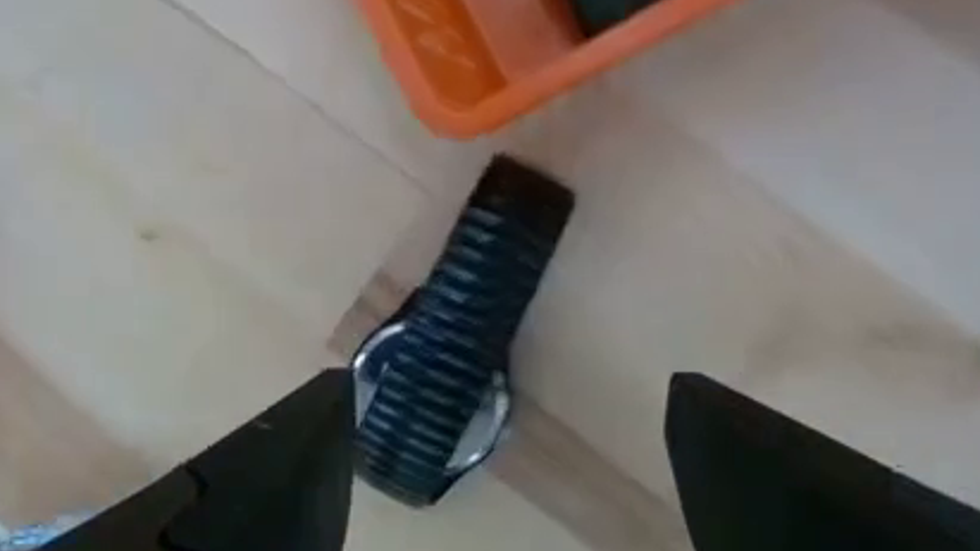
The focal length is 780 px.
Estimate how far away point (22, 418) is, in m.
0.197
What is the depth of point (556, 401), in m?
0.173
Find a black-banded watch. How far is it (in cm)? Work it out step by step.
Pixel: (451, 354)
Edges: (378, 487), (547, 178)
Size in the image = √((547 - 378)² + (487 - 178)²) = 352 px
Physical size ≈ 7.2 cm
Depth = focal length · physical size / size in the image = 780 · 7.2 / 352 = 16.0 cm
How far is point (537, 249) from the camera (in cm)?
15.3
